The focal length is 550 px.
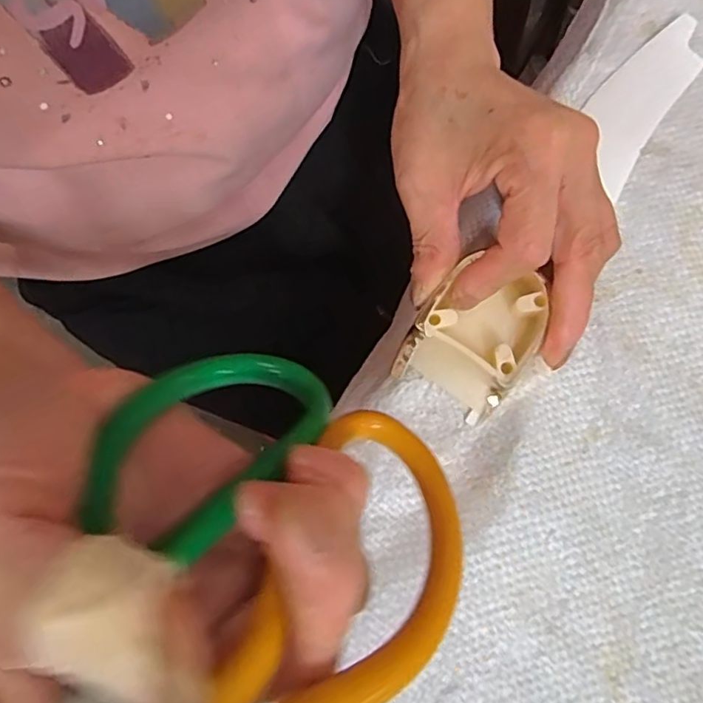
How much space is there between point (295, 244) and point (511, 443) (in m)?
0.192

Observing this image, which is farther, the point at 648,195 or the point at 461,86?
the point at 648,195

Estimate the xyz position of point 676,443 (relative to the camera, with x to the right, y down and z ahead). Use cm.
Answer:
(13.2, 3.5, 22.5)

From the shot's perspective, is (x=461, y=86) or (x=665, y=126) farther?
(x=665, y=126)

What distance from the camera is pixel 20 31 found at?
164 mm

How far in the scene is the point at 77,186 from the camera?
0.252 m

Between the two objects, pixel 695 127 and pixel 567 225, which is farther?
pixel 695 127

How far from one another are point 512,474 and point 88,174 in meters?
0.224

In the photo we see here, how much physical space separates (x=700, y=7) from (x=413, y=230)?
0.206 meters

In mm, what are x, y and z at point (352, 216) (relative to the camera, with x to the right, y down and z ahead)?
(2, -95, 365)

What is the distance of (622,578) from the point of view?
0.720ft

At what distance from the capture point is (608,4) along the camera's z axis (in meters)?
0.270

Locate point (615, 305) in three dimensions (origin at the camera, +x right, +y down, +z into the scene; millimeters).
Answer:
(117, -23, 237)

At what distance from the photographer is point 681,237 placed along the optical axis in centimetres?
24.1

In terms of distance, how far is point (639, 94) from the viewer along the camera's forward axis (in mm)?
252

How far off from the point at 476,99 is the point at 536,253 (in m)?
0.063

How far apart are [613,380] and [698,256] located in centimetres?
7.3

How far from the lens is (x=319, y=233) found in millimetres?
357

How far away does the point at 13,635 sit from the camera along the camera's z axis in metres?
0.100

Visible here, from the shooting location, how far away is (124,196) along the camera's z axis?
25.7 cm
